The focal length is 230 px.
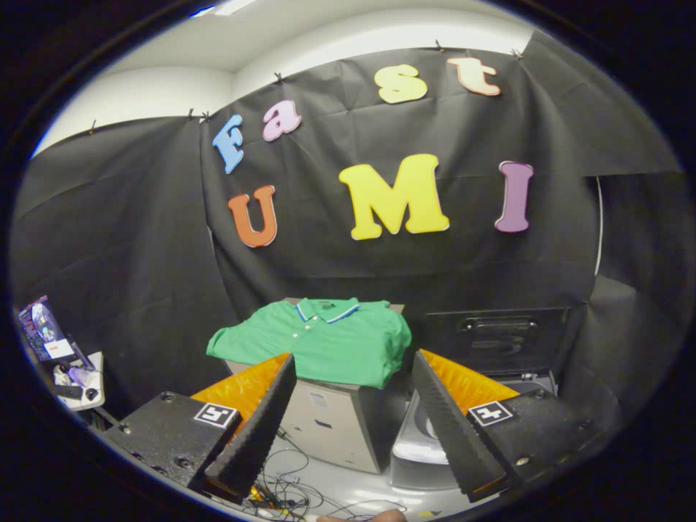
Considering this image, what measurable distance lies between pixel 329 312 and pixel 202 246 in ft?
3.049

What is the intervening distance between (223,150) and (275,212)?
0.520 metres

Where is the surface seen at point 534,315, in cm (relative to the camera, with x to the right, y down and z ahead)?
(40.5, 13.6, 37.2)

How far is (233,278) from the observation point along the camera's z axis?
1.158 meters

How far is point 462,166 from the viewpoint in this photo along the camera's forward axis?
654mm

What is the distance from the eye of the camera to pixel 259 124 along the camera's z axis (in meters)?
0.845

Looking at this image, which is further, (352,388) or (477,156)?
(477,156)

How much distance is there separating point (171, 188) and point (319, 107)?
0.820m

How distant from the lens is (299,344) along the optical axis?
0.411 meters

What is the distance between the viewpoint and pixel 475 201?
0.685 meters

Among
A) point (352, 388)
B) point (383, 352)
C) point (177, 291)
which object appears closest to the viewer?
point (352, 388)

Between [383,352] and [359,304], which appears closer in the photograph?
[383,352]

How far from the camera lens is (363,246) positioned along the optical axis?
2.883ft

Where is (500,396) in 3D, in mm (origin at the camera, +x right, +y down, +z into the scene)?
(72, 74, 73)

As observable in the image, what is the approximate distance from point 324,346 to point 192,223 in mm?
1047

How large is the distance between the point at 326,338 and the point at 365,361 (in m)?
0.110

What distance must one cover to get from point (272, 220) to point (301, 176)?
0.260 m

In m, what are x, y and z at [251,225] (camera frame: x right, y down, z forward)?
(-0.454, -0.194, 1.026)

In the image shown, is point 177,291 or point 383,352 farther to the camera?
point 177,291

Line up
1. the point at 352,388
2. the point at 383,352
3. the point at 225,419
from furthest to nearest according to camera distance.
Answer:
1. the point at 383,352
2. the point at 352,388
3. the point at 225,419

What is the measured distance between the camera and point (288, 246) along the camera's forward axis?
0.996 meters

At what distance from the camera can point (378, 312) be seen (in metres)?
0.519

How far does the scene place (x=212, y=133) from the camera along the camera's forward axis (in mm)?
934
